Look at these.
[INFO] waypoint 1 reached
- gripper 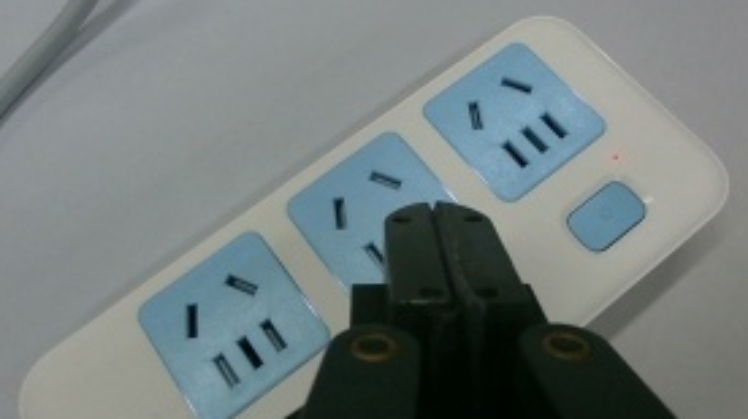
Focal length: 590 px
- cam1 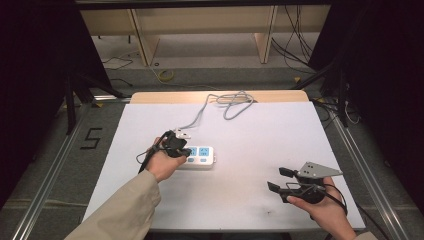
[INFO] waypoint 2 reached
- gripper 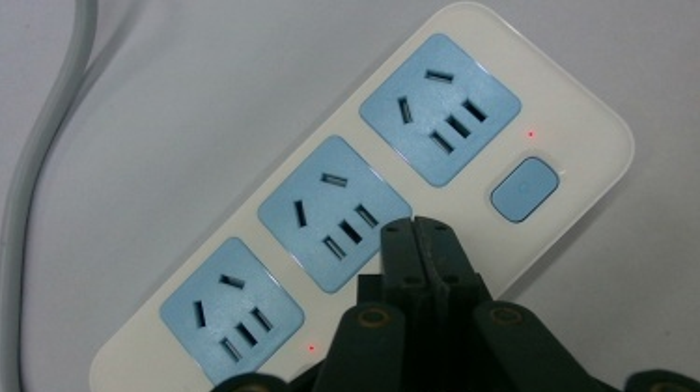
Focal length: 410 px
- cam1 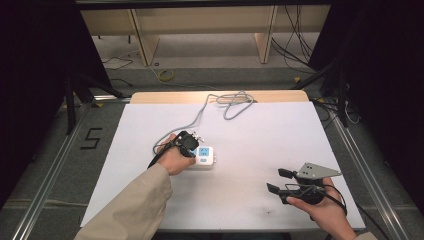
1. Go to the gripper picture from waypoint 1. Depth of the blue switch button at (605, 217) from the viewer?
0.138 m
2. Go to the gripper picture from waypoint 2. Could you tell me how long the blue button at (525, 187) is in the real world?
0.018 m
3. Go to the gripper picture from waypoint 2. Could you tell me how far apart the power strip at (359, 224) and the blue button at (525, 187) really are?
0.047 m
